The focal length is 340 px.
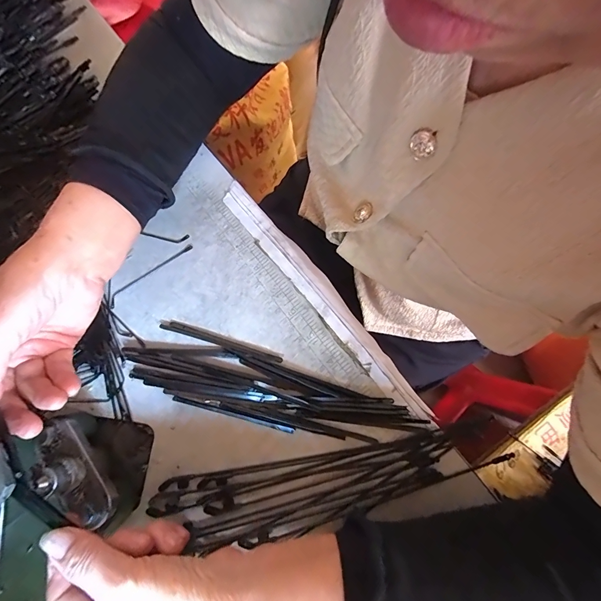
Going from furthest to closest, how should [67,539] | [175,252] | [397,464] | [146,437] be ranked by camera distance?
[175,252], [146,437], [397,464], [67,539]

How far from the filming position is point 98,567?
17.5cm

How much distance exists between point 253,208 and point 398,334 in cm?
21.6

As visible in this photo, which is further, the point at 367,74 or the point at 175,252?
the point at 175,252

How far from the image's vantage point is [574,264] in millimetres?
167

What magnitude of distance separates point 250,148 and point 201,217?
1.289ft

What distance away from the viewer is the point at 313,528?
24.1 cm

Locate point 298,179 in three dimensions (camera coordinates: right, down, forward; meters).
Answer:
(-0.003, -0.178, 0.499)

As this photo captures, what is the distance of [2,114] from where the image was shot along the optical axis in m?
0.310

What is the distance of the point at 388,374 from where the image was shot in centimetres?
26.5

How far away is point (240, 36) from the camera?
251 millimetres

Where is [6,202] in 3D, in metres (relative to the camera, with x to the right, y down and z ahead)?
(-0.270, -0.090, 0.312)

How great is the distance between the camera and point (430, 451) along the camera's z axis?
0.249 metres

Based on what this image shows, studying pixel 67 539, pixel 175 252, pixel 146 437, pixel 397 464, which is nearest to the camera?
pixel 67 539

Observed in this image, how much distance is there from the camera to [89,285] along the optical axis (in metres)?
0.240

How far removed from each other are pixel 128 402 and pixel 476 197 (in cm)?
29.3

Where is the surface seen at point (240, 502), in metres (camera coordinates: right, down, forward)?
(-0.044, 0.150, 0.251)

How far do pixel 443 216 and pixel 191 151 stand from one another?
0.735 feet

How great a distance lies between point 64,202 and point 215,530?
0.255 meters

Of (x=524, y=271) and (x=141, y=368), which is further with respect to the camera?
(x=141, y=368)

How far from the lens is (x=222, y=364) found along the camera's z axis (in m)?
0.276

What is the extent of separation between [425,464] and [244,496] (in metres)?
0.135

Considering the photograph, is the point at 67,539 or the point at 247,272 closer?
the point at 67,539
